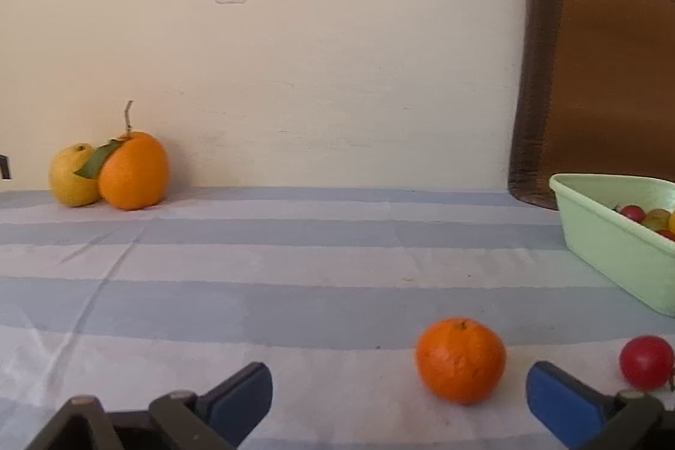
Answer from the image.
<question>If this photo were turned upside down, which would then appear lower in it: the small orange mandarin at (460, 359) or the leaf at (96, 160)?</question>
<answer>the leaf</answer>
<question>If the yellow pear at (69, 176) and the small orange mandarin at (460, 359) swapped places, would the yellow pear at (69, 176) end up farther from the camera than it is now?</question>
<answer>no</answer>
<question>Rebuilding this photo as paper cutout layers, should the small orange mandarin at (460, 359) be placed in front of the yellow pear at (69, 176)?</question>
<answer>yes</answer>
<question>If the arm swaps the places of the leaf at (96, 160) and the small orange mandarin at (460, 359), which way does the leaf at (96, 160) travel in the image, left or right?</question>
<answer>right</answer>
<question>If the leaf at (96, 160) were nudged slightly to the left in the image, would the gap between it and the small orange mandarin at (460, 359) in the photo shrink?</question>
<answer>no</answer>
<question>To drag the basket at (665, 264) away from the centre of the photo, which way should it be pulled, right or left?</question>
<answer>right</answer>
